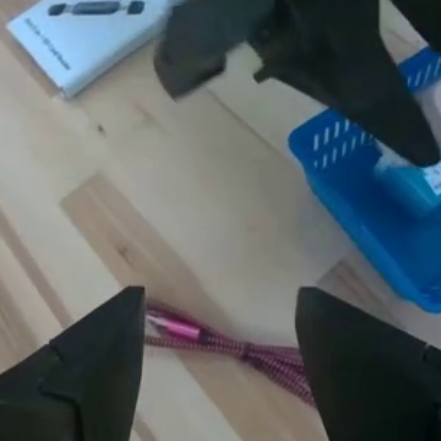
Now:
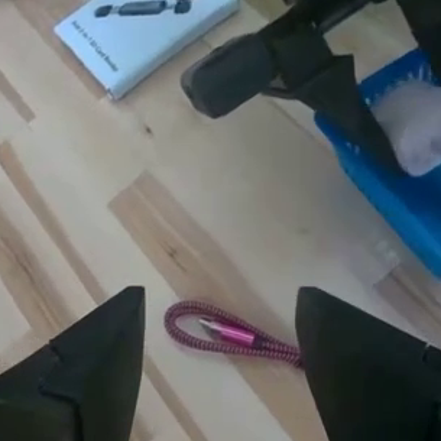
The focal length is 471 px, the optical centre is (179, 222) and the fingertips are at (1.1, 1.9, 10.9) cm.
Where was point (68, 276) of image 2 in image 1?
[17, 274]
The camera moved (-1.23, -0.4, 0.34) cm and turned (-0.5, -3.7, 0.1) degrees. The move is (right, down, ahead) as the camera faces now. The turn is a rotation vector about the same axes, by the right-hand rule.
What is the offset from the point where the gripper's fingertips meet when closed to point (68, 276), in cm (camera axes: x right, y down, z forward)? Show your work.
In image 1: (17, 274)
Lens distortion: small
With the camera's turn undone = (17, 274) rotated by (0.5, 3.7, -0.1) degrees = (51, 269)
Shift in x = 51 - 68 = -17 px
Pixels from centre = 51 - 179 = -128 px
Depth = (focal length × move right - pixels from centre × move ahead) / shift = (471 × (-1.23) - (-128) × 0.34) / (-17) = (-579.33 - (-43.52)) / (-17) = -535.81 / (-17) = 31.5 cm
Right of the camera = (x - centre x) × depth / focal length = (68 - 179) × 31.5 / 471 = -7.4 cm
Down from the camera = (y - centre y) × depth / focal length = (276 - 222) × 31.5 / 471 = 3.6 cm
From the fingertips = (right, down, depth) - fingertips = (-7.4, 3.6, 31.5) - (1.1, 1.9, 10.9) = (-8.5, 1.7, 20.6) cm
Between the fingers? no
